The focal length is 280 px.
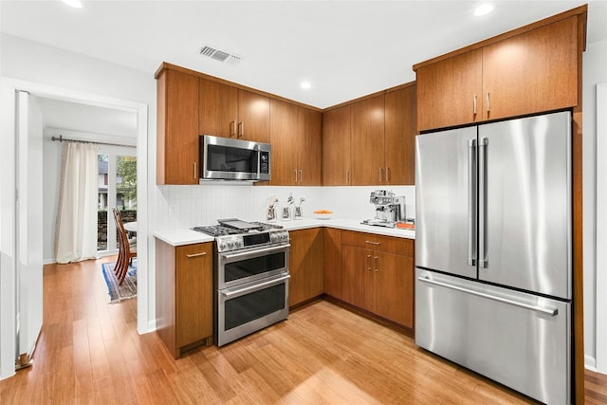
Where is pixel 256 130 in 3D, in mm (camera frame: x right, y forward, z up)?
(-518, 3100, 795)

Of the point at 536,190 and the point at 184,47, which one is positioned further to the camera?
the point at 184,47

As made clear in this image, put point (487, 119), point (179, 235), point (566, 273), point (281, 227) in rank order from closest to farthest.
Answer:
point (566, 273) < point (487, 119) < point (179, 235) < point (281, 227)

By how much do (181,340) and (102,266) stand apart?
145 inches

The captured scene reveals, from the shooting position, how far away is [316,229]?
327cm

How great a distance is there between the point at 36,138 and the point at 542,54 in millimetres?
3820

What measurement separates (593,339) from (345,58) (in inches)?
114

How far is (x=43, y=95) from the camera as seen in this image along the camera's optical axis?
7.11ft

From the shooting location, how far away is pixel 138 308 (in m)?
2.64

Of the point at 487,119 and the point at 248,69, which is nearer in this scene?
the point at 487,119

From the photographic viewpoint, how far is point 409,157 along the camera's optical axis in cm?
292

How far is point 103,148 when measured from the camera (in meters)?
5.55

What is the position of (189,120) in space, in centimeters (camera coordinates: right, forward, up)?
(-105, 258, 75)

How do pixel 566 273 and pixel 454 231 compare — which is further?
pixel 454 231

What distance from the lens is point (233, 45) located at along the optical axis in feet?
6.99

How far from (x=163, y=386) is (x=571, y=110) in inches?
124

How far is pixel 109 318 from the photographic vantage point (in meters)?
2.92

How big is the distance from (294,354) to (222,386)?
24.1 inches

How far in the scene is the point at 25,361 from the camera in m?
2.09

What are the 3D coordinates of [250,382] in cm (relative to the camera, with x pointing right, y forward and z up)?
(-37, 197, -126)

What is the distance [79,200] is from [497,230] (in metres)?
6.39

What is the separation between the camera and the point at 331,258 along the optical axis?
3.27 m

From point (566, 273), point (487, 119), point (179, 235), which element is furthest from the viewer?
point (179, 235)
